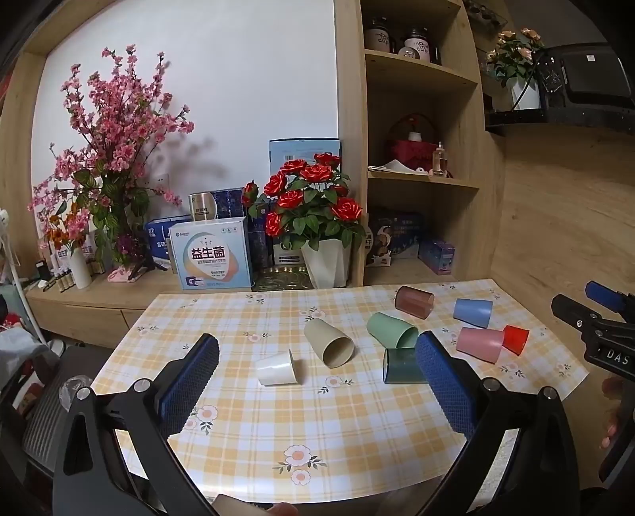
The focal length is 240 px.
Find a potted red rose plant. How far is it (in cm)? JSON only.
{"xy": [314, 217], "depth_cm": 59.6}
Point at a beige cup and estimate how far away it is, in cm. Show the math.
Pixel: (336, 351)
Edges: (309, 320), (346, 361)
Apparent span = √((346 - 309)² + (361 - 320)²) = 55 px
Actual span ≈ 11.7 cm
Depth = focal length · actual span / apparent span = 240 · 11.7 / 55 = 51.1 cm
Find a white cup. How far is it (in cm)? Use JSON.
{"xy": [276, 370], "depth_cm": 39.0}
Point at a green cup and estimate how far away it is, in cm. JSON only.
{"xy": [393, 332], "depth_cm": 46.2}
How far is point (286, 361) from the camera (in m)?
0.396
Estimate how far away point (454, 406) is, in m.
0.069
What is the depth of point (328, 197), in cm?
58.5
